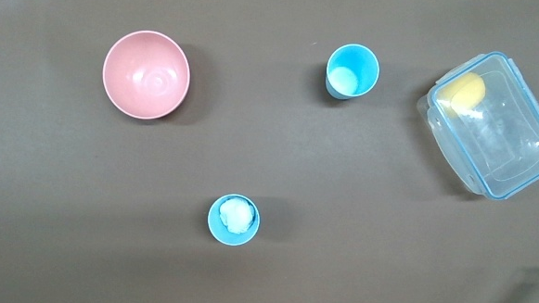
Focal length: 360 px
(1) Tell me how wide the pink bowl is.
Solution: 13.1 centimetres
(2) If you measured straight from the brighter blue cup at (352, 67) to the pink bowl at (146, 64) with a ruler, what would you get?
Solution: 33.3 centimetres
